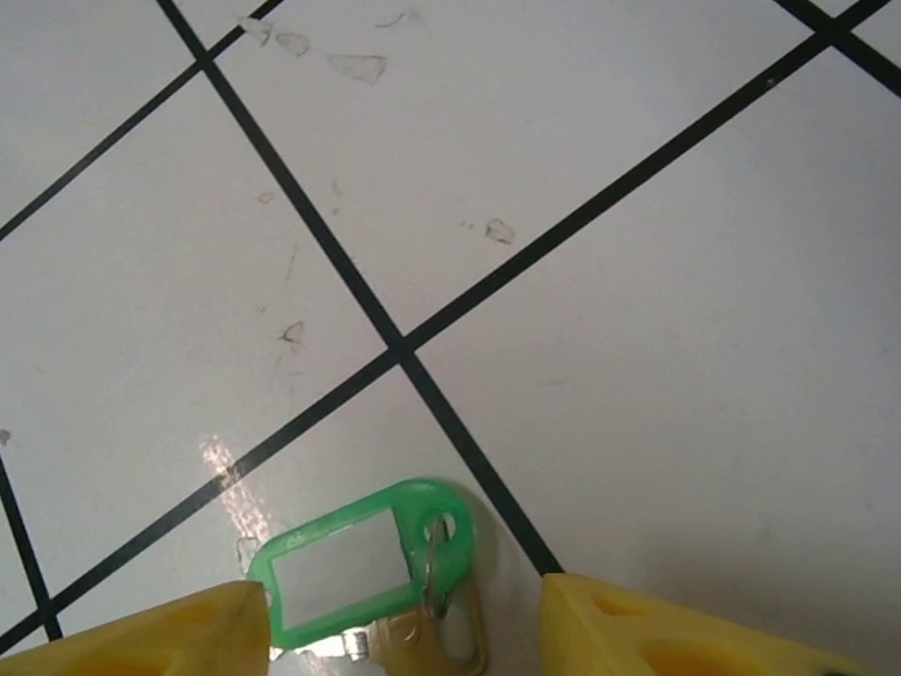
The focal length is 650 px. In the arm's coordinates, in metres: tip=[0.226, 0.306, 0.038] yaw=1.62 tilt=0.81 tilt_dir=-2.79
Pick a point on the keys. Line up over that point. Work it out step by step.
Keys: pixel (421, 637)
Spot straight below the gripper: (442, 604)
Offset right in the image ~ -0.004 m
Offset up in the image ~ -0.006 m
Image right, in the arm's axes = (cos(yaw), sin(yaw)) = (cos(1.62), sin(1.62)) = (-0.049, 0.999)
Image up, in the arm's axes = (-sin(yaw), cos(yaw)) = (-0.999, -0.049)
Move = offset right * image right + offset up * image up = -0.004 * (-0.049, 0.999) + (-0.006) * (-0.999, -0.049) = (0.006, -0.004) m
New position = tip + move = (0.226, 0.306) + (0.006, -0.004) = (0.232, 0.302) m
Length of the move = sqrt(0.006**2 + (-0.004)**2) = 0.007 m
Lined up before moving (within 0.02 m)? 0.007 < 0.02, so yes
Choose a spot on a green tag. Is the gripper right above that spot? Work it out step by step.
Green tag: pixel (358, 569)
Spot straight below the gripper: (442, 604)
Offset right in the image ~ -0.018 m
Offset up in the image ~ 0.007 m
Image right, in the arm's axes = (cos(yaw), sin(yaw)) = (cos(1.62), sin(1.62)) = (-0.049, 0.999)
Image up, in the arm's axes = (-sin(yaw), cos(yaw)) = (-0.999, -0.049)
Move = offset right * image right + offset up * image up = -0.018 * (-0.049, 0.999) + 0.007 * (-0.999, -0.049) = (-0.006, -0.018) m
New position = tip + move = (0.226, 0.306) + (-0.006, -0.018) = (0.220, 0.288) m
Length of the move = sqrt((-0.006)**2 + (-0.018)**2) = 0.019 m
Lined up (within 0.02 m)? 0.019 < 0.02, so yes
